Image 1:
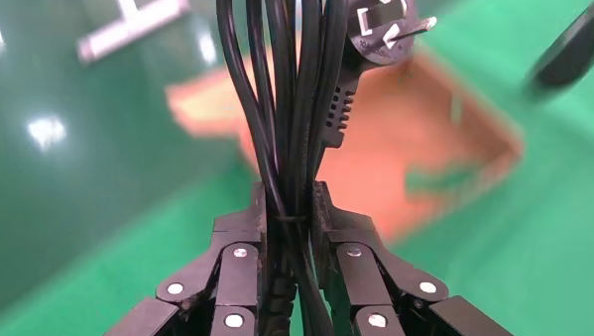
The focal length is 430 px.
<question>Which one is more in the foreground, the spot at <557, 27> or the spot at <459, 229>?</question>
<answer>the spot at <459, 229></answer>
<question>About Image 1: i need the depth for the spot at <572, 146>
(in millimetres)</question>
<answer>~523 millimeters</answer>
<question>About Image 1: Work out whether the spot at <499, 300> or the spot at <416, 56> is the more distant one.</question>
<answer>the spot at <416, 56></answer>
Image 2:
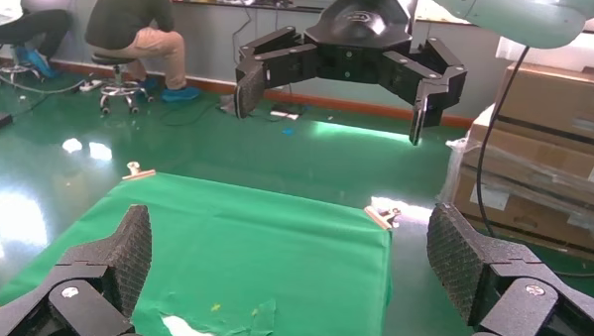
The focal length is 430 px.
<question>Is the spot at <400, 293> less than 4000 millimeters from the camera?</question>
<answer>yes</answer>
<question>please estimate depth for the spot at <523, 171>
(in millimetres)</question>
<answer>~1867 millimeters</answer>
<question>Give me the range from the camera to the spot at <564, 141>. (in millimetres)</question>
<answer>~1778 millimeters</answer>
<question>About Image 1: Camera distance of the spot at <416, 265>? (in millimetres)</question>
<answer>~445 millimeters</answer>
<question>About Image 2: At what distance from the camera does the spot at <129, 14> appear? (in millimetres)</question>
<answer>~2799 millimeters</answer>
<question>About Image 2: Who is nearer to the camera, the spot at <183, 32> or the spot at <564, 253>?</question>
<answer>the spot at <564, 253></answer>
